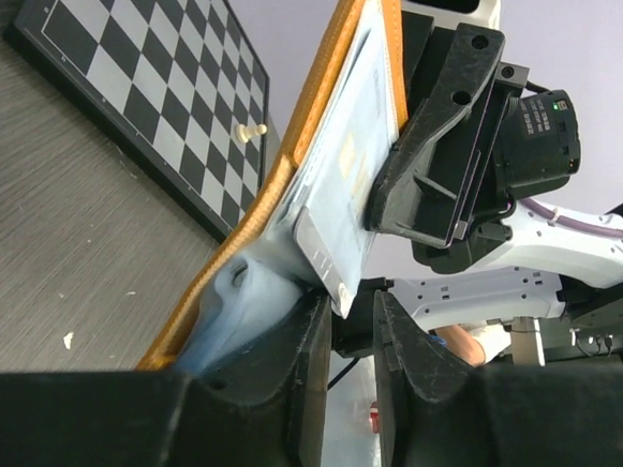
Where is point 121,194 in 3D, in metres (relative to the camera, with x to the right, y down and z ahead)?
(-0.143, -0.030, 0.367)

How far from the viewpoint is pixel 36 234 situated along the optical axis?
0.289 metres

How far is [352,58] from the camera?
0.116 metres

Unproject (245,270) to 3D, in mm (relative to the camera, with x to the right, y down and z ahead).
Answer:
(-15, 9, 111)

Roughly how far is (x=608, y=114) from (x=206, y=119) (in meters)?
0.618

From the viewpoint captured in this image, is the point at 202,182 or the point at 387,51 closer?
the point at 387,51

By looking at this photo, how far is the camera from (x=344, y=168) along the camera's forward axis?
0.433 ft

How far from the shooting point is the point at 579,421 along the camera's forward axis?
0.097 ft

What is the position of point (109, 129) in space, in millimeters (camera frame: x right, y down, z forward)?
(-146, -76, 353)

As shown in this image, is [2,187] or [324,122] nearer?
[324,122]

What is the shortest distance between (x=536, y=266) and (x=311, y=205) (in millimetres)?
365

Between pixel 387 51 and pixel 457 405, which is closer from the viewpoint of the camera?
pixel 457 405

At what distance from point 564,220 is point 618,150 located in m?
0.446

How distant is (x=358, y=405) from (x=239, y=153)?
55.4 centimetres

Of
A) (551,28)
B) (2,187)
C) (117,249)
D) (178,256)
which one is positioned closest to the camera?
(2,187)

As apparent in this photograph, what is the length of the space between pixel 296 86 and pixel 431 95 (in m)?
0.573

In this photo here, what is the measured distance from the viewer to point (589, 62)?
65.4 cm

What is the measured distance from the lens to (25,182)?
289 mm

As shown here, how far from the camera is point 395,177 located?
0.155m

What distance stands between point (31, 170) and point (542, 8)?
0.661 metres

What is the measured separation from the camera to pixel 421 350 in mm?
89

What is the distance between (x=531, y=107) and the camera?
10.81 inches

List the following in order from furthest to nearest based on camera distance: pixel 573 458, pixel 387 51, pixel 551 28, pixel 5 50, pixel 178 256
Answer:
pixel 551 28
pixel 178 256
pixel 5 50
pixel 387 51
pixel 573 458
